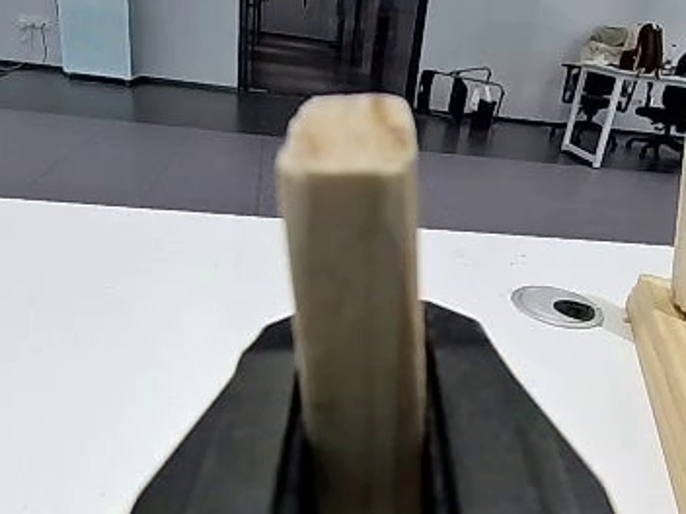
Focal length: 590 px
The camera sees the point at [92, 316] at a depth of 12 inches.
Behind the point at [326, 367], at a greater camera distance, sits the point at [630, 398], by 8 inches.
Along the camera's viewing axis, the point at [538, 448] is 2 inches out.
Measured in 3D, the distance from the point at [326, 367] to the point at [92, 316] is 10 inches.
